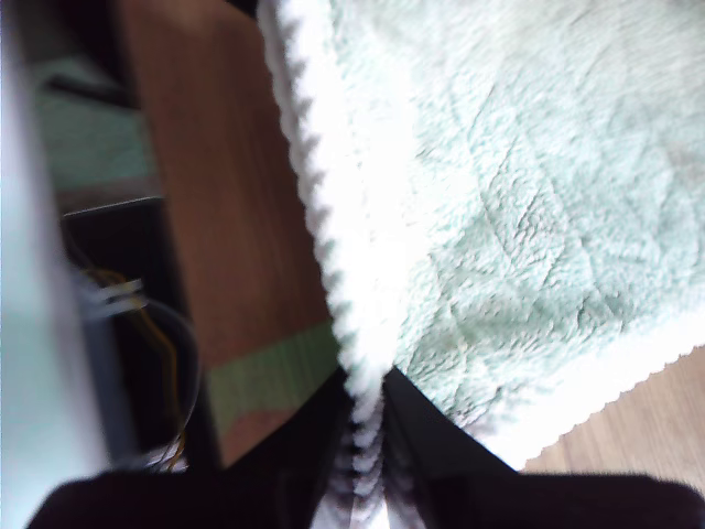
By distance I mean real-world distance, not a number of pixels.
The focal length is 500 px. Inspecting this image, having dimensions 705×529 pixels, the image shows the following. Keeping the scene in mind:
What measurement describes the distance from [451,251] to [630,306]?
0.059 meters

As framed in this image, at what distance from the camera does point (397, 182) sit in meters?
0.148

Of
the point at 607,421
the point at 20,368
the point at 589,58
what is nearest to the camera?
the point at 20,368

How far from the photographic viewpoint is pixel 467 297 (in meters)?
0.146

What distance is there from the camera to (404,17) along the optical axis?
157 mm

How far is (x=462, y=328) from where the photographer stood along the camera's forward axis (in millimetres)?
143

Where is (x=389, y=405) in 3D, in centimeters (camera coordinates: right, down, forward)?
(0.6, 2.8, 10.2)

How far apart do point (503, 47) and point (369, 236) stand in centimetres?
8.2

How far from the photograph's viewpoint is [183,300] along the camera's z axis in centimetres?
13.3

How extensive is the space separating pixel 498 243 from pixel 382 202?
0.038 metres

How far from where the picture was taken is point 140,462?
0.404 ft

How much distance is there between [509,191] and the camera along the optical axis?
15.6 centimetres

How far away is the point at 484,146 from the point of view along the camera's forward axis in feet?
0.518

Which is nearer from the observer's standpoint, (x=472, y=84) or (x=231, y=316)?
(x=231, y=316)

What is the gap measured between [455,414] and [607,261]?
69mm

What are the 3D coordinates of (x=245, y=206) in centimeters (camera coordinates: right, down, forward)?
(-3.2, -1.7, 14.1)

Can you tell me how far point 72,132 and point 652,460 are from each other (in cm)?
18.7

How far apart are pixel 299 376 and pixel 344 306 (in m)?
0.032

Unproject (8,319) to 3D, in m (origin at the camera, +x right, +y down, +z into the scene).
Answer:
(-0.087, 0.013, 0.124)

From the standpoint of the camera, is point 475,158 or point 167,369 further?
point 475,158

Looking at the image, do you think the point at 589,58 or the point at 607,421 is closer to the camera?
the point at 607,421

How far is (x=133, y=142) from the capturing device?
140mm

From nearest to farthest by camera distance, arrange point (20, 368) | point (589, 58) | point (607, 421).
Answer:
point (20, 368) < point (607, 421) < point (589, 58)
